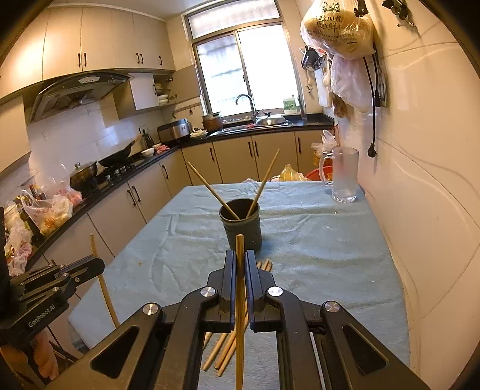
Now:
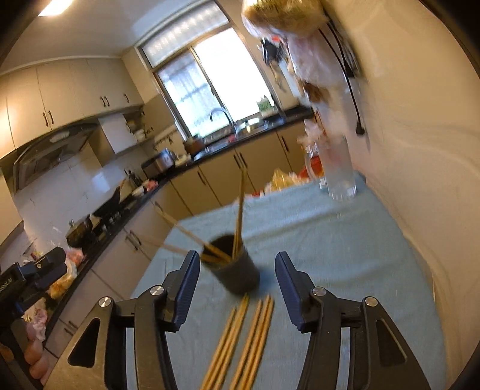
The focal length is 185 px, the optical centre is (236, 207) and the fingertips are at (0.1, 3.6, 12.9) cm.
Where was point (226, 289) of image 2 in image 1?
[230, 245]
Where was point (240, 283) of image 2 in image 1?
[245, 242]
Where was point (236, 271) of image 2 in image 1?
[245, 230]
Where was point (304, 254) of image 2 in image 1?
[302, 234]
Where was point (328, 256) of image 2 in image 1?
[322, 240]
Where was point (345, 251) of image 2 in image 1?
[336, 240]
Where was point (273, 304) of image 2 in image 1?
[270, 267]
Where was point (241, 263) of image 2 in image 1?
[252, 225]
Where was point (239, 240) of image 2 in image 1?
[255, 205]
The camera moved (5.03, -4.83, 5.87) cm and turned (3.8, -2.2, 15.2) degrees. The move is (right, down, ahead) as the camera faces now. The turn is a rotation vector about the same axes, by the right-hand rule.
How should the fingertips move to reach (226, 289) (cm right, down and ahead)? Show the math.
Match in image 1: (230, 245)
Lens distortion: too large to triangulate
Depth by eye ~ 33.9 cm
Right of the camera ~ -1.9 cm
Down from the camera ~ 16.3 cm
Offset = (right, down, depth) - fingertips = (-1.9, 16.3, 33.9) - (0.1, 3.6, 12.9) = (-2.0, 12.7, 21.0) cm
If I closed now, would that point be between the fingertips? no
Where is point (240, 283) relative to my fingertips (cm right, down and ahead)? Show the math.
Match in image 1: (245, 242)
Lens distortion: too large to triangulate
Depth by eye ~ 30.9 cm
Right of the camera ~ 0.7 cm
Down from the camera ~ 13.5 cm
Offset = (right, down, depth) - fingertips = (0.7, 13.5, 30.9) - (0.1, 3.6, 12.9) = (0.6, 9.9, 18.0) cm
If I closed now, would that point be between the fingertips? no
